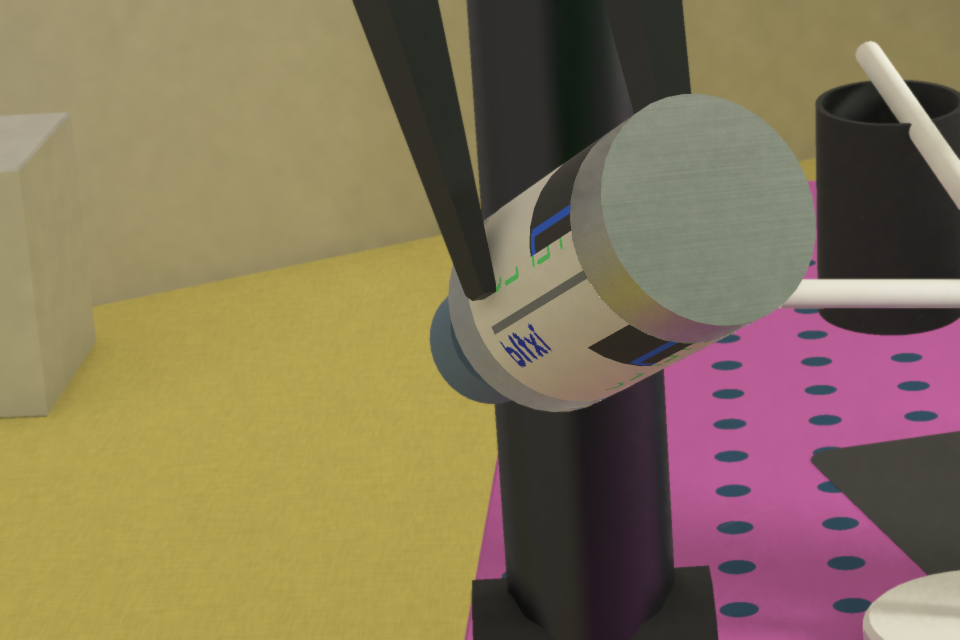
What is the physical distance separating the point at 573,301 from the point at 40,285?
12.420ft

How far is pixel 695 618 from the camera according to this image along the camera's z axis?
102.7 cm

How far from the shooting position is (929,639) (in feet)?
4.321

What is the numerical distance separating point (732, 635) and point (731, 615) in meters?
0.025

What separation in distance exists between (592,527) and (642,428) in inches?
1.55

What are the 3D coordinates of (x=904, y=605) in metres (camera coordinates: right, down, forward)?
(0.202, 0.136, 1.357)

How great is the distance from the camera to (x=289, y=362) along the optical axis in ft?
14.817

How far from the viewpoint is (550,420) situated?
1.002 metres

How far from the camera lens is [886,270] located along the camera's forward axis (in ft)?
4.532

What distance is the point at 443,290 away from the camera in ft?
15.905

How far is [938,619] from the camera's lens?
1.338 metres

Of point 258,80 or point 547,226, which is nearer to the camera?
point 547,226

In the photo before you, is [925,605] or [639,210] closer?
[639,210]

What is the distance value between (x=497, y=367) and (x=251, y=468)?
3430mm

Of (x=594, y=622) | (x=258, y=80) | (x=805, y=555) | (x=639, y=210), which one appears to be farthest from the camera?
(x=258, y=80)

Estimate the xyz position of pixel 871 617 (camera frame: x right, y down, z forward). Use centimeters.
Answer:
(18.5, 14.1, 134.6)

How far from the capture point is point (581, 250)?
1.926 ft
